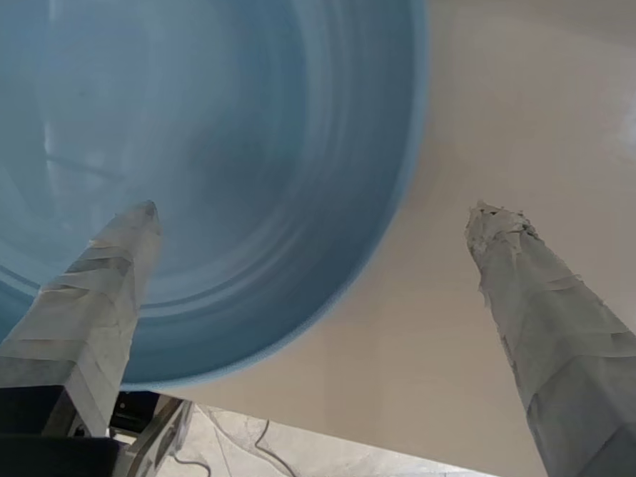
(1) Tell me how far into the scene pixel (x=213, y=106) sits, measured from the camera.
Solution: Roughly 14.8 cm
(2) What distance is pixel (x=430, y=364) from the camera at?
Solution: Roughly 18.9 cm
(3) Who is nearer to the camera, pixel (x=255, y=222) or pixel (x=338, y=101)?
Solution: Pixel (x=338, y=101)
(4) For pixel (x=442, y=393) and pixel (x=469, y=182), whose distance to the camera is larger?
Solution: Pixel (x=442, y=393)
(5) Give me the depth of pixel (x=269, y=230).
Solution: Roughly 15.9 cm
